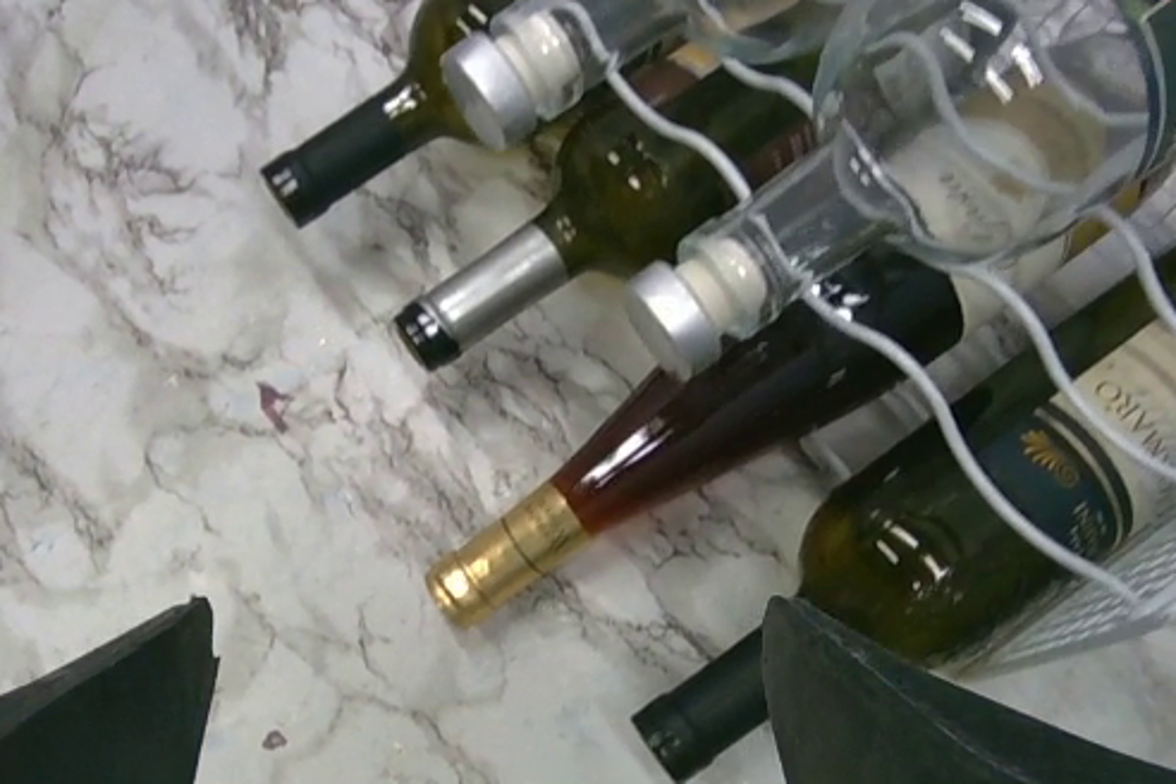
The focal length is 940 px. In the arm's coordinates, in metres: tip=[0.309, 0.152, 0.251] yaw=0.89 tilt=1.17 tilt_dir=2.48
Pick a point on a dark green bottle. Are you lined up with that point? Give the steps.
Dark green bottle: pixel (409, 113)
Spot straight below the gripper: (552, 724)
Offset right in the image ≈ -0.050 m
Offset up in the image ≈ 0.246 m
Image right, in the arm's axes = (cos(yaw), sin(yaw)) = (cos(0.89), sin(0.89)) = (0.629, 0.777)
Image up, in the arm's axes = (-sin(yaw), cos(yaw)) = (-0.777, 0.629)
Move = offset right * image right + offset up * image up = -0.050 * (0.629, 0.777) + 0.246 * (-0.777, 0.629) = (-0.223, 0.116) m
Target = tip + move = (0.309, 0.152) + (-0.223, 0.116) = (0.086, 0.268) m
Length of the move = sqrt((-0.223)^2 + 0.116^2) = 0.251 m
Lined up (within 0.02 m)? 0.251 >= 0.02, so no
